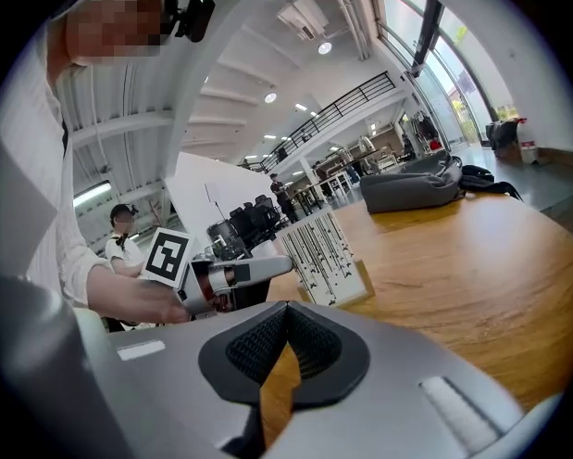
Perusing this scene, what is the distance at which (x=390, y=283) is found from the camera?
17.5 cm

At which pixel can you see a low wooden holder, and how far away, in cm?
(367,291), 17.9 cm

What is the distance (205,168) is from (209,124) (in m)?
2.029

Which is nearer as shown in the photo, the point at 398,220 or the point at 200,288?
the point at 200,288

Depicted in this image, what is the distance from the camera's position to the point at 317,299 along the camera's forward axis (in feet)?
0.616

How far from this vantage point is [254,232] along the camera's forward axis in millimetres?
3248

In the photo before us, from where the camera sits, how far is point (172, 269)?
12.9cm

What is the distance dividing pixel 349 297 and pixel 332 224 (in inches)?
4.28

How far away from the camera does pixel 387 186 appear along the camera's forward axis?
1.177 feet

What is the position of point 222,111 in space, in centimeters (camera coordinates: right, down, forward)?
(-210.5, -385.8, 357.0)

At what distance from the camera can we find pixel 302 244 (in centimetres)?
19.8

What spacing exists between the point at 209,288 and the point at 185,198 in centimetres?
322.2

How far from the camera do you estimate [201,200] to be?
9.393ft

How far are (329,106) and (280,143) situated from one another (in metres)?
2.558

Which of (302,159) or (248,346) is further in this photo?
(302,159)

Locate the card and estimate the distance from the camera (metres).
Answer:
(320, 258), 0.192 metres

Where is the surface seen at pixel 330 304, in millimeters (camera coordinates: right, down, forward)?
(63, 109, 184)

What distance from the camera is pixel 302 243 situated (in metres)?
0.198

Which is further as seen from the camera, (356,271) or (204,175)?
(204,175)
